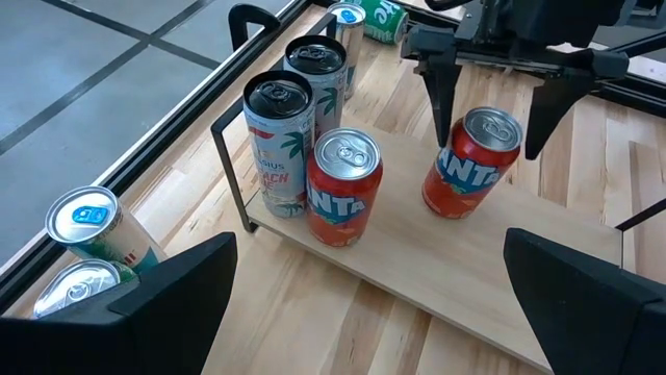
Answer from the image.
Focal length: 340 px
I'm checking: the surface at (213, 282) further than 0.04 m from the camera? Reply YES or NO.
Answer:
YES
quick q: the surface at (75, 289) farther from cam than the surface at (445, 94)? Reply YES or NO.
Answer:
NO
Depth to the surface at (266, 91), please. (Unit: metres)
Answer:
0.267 m
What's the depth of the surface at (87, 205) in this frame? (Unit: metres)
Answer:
0.274 m
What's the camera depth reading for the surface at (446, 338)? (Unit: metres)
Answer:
0.363 m
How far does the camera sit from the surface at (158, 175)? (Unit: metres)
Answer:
0.452 m
